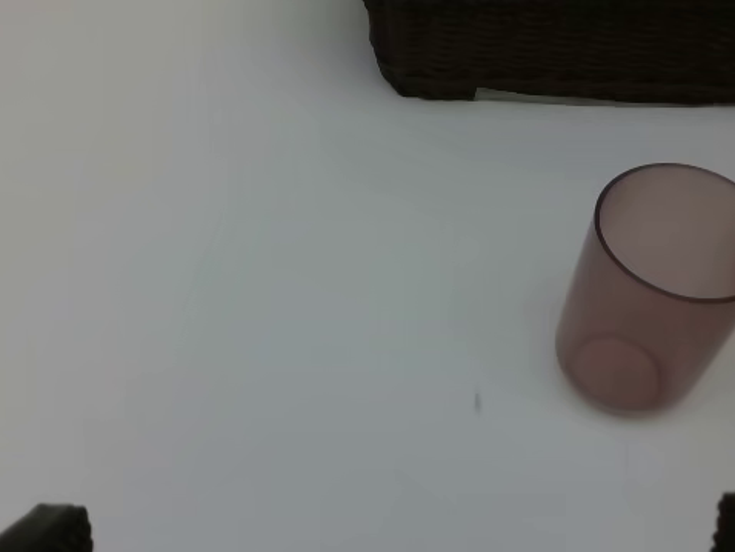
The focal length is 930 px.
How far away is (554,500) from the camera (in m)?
0.407

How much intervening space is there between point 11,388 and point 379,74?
0.287 metres

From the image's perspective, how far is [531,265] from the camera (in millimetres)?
491

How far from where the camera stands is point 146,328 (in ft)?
1.493

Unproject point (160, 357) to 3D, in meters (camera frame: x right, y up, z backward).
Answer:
(-0.098, -0.039, -0.444)

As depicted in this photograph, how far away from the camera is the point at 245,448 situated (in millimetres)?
416

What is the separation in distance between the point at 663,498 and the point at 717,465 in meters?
0.033

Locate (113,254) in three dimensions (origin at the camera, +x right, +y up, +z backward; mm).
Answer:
(-131, 11, -483)

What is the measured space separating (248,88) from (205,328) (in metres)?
0.178

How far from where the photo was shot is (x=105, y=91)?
0.560 metres

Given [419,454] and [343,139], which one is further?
[343,139]

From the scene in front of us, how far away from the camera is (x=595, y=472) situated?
416 millimetres

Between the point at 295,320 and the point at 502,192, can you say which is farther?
the point at 502,192

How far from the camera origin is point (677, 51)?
1.700 feet

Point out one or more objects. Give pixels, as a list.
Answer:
- cup (669, 286)

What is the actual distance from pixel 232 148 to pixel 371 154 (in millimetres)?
79

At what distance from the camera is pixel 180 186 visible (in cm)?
51.5

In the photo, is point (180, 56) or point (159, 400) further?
point (180, 56)
